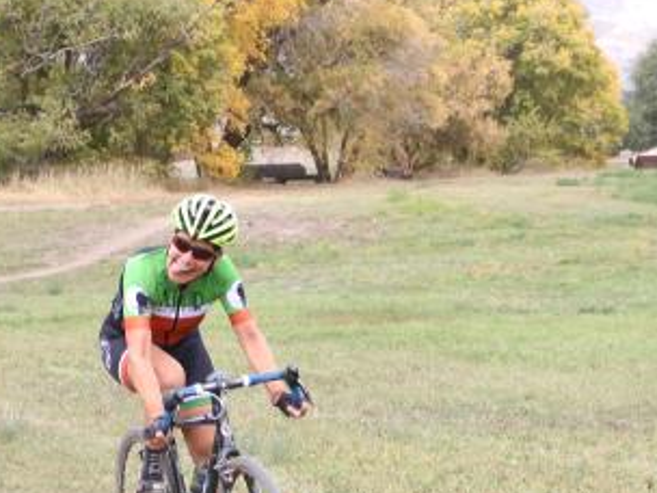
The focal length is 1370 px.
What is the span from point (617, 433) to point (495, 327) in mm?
7245

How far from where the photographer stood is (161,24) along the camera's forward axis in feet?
153

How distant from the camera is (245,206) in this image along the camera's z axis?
40.2m

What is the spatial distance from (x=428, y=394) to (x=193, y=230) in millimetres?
7575

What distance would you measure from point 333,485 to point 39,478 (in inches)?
92.3

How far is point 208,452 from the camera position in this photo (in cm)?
719

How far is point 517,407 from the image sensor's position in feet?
43.1

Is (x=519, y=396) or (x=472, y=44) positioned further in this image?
(x=472, y=44)

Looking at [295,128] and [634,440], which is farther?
[295,128]

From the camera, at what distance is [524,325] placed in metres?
19.1

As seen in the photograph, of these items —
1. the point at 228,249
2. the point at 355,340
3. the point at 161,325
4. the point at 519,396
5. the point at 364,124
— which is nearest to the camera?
the point at 161,325

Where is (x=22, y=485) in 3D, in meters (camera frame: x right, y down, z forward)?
(-2.36, 1.84, 10.44)

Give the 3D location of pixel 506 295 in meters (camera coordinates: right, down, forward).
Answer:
(2.98, 0.81, 22.89)

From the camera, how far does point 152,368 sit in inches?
274

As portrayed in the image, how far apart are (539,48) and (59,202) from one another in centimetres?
4192

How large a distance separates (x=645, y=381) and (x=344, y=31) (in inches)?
1792

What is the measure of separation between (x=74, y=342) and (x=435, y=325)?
505 cm

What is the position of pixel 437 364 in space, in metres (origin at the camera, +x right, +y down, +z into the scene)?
(1.28, 1.38, 15.96)

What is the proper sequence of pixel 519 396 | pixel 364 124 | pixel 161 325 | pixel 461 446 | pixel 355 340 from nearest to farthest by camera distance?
1. pixel 161 325
2. pixel 461 446
3. pixel 519 396
4. pixel 355 340
5. pixel 364 124

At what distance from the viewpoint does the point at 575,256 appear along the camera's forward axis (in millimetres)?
27733

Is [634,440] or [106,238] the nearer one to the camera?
[634,440]

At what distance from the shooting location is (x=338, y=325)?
774 inches

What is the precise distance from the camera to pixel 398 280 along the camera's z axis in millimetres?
25441
